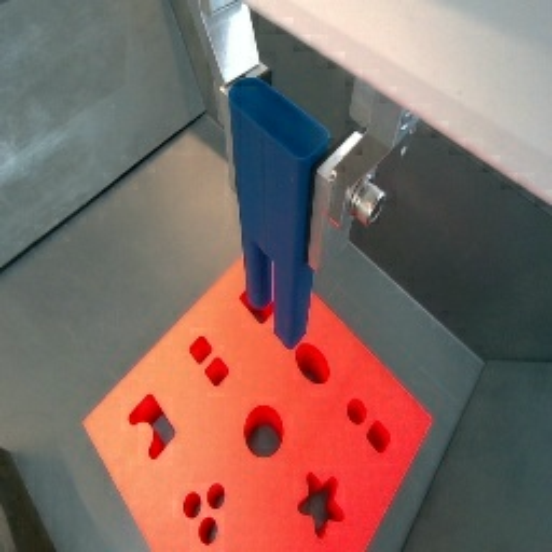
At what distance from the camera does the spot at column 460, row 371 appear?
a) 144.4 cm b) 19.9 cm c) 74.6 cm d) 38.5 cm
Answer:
d) 38.5 cm
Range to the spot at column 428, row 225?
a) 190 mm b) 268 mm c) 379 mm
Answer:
c) 379 mm
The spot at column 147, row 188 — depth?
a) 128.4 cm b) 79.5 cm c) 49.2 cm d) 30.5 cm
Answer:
c) 49.2 cm
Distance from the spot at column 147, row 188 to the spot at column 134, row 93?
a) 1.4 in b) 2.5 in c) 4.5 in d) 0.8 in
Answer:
c) 4.5 in
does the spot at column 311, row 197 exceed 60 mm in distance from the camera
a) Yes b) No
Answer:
a) Yes
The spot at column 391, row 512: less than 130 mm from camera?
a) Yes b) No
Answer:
b) No
